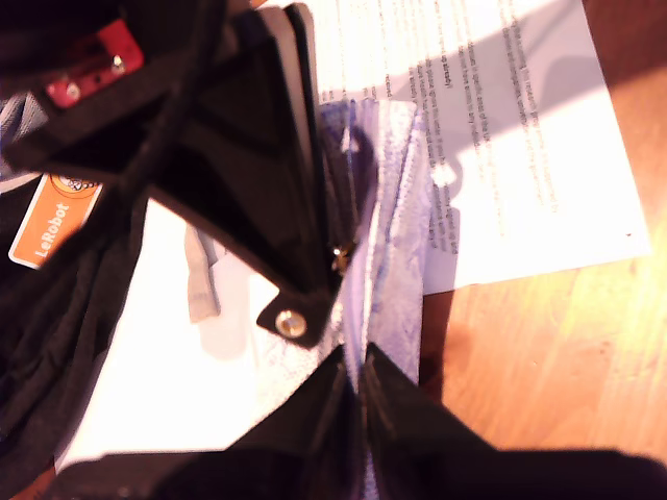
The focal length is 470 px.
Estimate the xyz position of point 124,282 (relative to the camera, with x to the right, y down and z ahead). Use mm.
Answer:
(-137, 17, 300)

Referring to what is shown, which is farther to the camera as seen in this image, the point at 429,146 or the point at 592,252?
the point at 429,146

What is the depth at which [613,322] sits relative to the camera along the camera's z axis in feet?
0.561

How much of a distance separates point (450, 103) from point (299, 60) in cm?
13.5

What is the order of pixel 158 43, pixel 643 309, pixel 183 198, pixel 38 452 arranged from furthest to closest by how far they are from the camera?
pixel 38 452 → pixel 643 309 → pixel 183 198 → pixel 158 43

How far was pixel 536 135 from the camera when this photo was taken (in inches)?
7.93

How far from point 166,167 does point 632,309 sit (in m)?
0.161

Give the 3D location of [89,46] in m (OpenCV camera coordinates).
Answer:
(-0.045, -0.037, 0.084)

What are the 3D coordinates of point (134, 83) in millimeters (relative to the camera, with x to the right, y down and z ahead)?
(-40, -33, 91)

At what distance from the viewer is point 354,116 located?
0.477ft

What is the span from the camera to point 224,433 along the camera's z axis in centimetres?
24.2

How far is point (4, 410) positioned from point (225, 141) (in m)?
0.279

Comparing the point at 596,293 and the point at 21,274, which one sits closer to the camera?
the point at 596,293

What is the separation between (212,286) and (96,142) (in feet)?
0.566

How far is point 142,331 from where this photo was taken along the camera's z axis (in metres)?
0.289

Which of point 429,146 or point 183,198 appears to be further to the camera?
point 429,146

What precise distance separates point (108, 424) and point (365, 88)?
246mm

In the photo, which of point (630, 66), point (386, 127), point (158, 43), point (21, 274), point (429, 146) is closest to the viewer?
point (158, 43)

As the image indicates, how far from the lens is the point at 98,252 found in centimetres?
29.6

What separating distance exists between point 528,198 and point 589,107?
43mm

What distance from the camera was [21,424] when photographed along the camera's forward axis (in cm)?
29.1

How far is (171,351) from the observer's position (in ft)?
0.897

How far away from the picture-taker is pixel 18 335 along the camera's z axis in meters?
0.335
